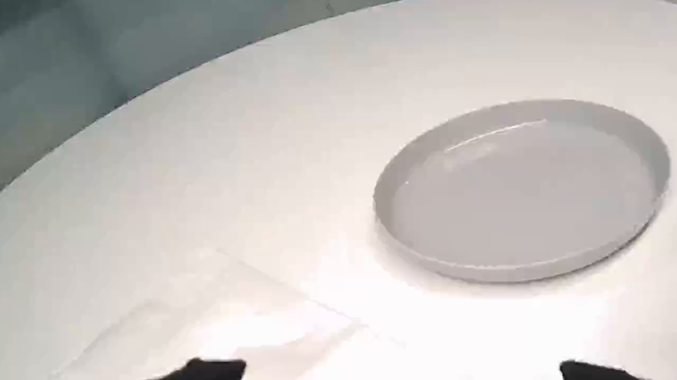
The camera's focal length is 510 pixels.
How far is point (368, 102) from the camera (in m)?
0.520
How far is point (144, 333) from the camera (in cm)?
31.8
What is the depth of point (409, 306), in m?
0.280
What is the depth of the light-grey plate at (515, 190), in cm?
31.3
